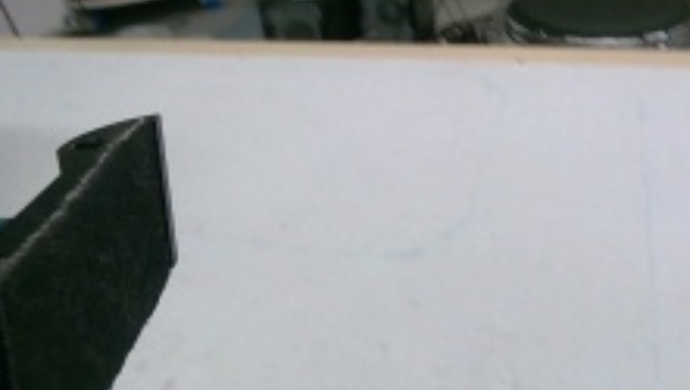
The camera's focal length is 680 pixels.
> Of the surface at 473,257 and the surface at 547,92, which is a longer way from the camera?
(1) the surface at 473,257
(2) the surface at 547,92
(2)
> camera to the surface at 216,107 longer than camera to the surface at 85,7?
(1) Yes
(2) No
(2)
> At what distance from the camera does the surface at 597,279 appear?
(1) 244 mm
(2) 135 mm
(1)
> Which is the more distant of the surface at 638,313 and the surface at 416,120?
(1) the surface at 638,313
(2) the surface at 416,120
(2)
